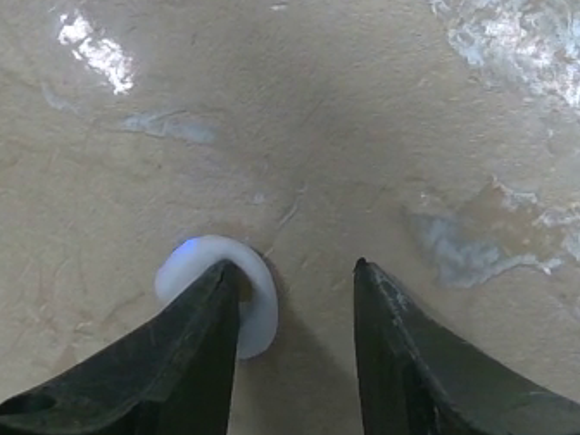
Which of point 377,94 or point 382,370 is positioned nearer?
point 382,370

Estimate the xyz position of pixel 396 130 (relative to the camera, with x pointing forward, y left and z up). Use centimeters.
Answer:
(14.7, -2.3, 1.9)

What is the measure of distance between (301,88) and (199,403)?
76 millimetres

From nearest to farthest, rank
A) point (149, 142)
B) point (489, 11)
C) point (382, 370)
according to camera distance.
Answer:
point (382, 370) → point (489, 11) → point (149, 142)

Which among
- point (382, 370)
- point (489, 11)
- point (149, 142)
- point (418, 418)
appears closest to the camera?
point (418, 418)

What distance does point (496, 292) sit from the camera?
14.7cm

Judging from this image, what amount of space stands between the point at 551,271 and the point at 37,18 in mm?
131

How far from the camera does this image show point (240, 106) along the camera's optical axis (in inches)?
6.02

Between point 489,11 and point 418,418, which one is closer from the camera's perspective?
point 418,418

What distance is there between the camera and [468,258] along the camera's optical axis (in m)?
0.147

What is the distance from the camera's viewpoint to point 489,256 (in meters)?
0.146

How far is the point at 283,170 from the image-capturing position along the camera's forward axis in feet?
0.502

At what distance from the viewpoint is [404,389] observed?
81 mm

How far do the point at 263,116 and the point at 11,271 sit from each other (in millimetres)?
76

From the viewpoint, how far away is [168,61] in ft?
0.508

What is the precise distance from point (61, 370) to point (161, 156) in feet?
0.202

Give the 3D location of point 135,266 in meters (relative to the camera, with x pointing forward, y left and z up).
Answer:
(0.164, 0.037, -0.012)

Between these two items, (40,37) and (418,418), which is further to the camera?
(40,37)

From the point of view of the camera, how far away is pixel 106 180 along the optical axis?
0.163 m

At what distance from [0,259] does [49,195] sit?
0.072ft

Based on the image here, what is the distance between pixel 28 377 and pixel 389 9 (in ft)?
0.416

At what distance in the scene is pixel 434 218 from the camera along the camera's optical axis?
0.484 ft

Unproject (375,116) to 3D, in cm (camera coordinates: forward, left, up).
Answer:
(14.7, -1.9, 2.2)
